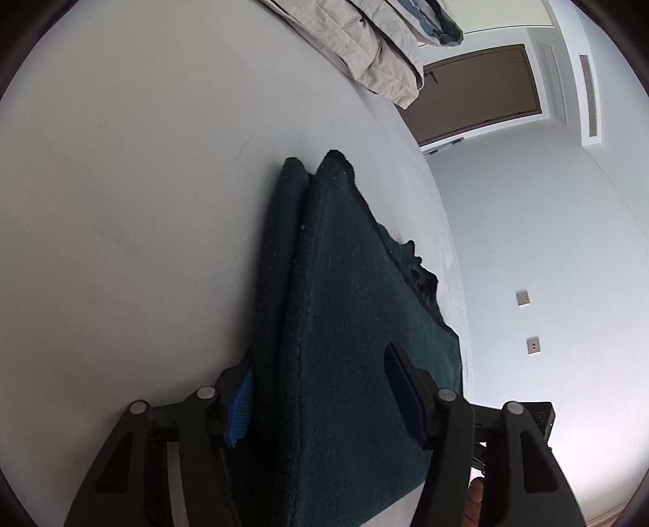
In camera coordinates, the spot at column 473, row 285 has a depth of 1519 millimetres.
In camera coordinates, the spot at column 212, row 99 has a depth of 107 millimetres.
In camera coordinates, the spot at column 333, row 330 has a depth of 127 millimetres.
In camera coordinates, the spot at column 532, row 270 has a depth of 1258 millimetres.
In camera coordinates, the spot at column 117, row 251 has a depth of 62 millimetres.
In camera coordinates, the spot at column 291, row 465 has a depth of 77 millimetres.
